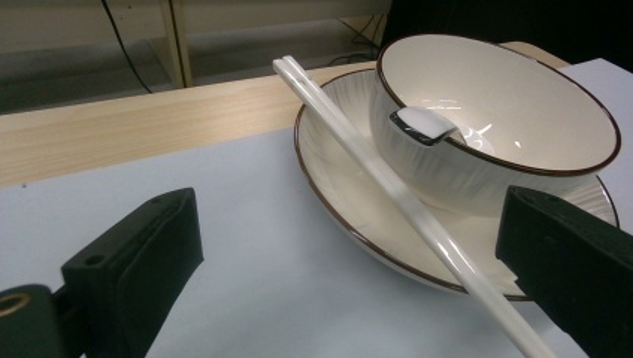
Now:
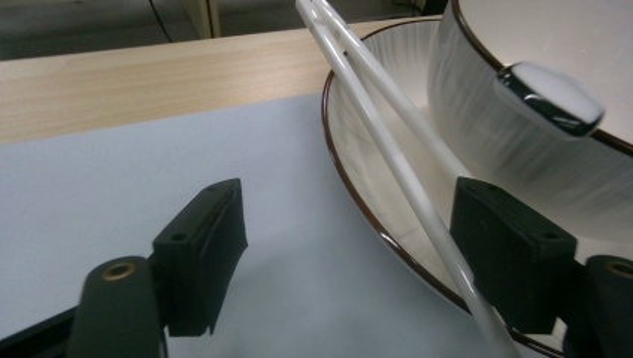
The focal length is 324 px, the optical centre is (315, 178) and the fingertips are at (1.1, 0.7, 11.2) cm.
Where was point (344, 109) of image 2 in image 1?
[310, 139]
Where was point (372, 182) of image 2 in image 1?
[336, 192]
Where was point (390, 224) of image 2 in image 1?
[352, 220]
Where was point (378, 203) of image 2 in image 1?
[340, 206]
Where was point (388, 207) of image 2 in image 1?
[350, 211]
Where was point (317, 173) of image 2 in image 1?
[292, 189]
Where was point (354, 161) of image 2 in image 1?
[321, 177]
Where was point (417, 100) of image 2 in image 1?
[364, 131]
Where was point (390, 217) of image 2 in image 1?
[351, 214]
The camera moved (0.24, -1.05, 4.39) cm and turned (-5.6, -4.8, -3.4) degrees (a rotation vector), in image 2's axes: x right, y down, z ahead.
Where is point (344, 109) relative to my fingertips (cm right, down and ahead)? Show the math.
Same point in image 1: (310, 139)
Lens distortion: small
Without the rotation = (310, 139) rotated by (5.6, 4.8, 3.4) degrees = (341, 107)
Shift in x = 341 - 344 = -3 px, too small to triangulate
Depth ≈ 14.1 cm
Right of the camera = (x - centre x) · depth / focal length = (344 - 315) · 14.1 / 324 = 1.3 cm
Down from the camera = (y - centre y) · depth / focal length = (109 - 178) · 14.1 / 324 = -3.0 cm
From the fingertips = (right, down, depth) - fingertips = (1.3, -3.0, 14.1) - (1.1, 0.7, 11.2) = (0.2, -3.7, 2.9) cm
Between the fingers? no
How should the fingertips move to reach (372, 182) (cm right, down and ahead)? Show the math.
Same point in image 1: (336, 192)
Lens distortion: small
Without the rotation = (336, 192) rotated by (5.6, 4.8, 3.4) degrees = (364, 162)
Shift in y = 162 - 182 = -20 px
Pixels from centre = 162 - 178 = -16 px
Depth = (focal length · move down - pixels from centre · move ahead) / shift = (324 · (-1.05) - (-16) · 4.39) / (-20) = (-340.2 - (-70.24)) / (-20) = -269.96 / (-20) = 13.5 cm
Right of the camera = (x - centre x) · depth / focal length = (372 - 315) · 13.5 / 324 = 2.4 cm
Down from the camera = (y - centre y) · depth / focal length = (182 - 178) · 13.5 / 324 = 0.2 cm
From the fingertips = (right, down, depth) - fingertips = (2.4, 0.2, 13.5) - (1.1, 0.7, 11.2) = (1.3, -0.5, 2.3) cm
Between the fingers? no
